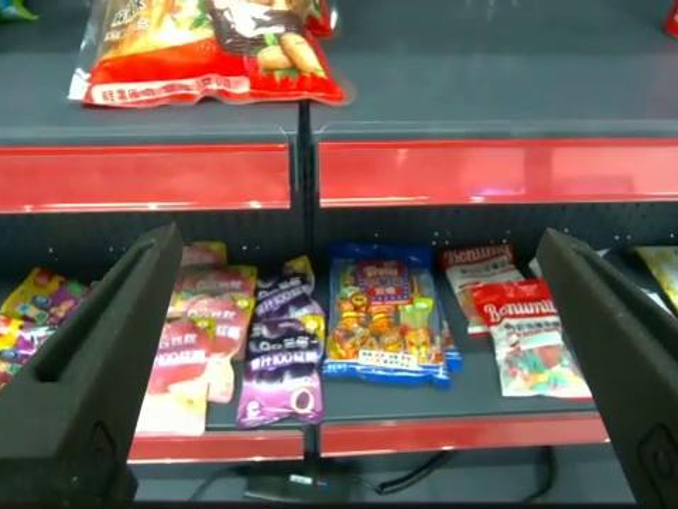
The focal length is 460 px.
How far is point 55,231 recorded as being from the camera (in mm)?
663

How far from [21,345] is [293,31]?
21.62 inches

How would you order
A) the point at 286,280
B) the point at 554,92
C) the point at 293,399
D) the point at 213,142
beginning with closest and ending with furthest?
the point at 213,142 → the point at 554,92 → the point at 293,399 → the point at 286,280

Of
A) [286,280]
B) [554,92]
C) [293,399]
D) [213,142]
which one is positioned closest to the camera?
[213,142]

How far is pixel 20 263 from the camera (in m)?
0.689

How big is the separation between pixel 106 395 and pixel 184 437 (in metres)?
0.512

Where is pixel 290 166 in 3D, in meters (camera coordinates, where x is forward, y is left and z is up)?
(0.277, 0.028, 0.052)

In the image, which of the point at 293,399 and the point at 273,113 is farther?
the point at 293,399

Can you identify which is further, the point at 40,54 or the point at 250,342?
the point at 250,342

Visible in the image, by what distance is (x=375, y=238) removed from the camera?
69.2 centimetres

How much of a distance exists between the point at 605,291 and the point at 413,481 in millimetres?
839

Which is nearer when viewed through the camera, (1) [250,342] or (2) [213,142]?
(2) [213,142]

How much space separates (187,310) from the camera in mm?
625

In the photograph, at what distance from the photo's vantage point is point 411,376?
0.552 metres

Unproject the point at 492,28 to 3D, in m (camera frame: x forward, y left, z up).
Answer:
(0.412, -0.134, 0.196)

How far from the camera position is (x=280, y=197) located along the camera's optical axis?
0.279 metres

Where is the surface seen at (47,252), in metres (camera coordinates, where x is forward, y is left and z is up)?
(0.682, 0.431, 0.003)

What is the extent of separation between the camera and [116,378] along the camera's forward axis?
0.085 meters

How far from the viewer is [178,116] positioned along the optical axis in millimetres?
287

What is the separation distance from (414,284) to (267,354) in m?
0.218

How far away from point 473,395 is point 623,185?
1.140 feet

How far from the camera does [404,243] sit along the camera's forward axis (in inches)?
27.71

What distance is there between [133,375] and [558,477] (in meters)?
0.968
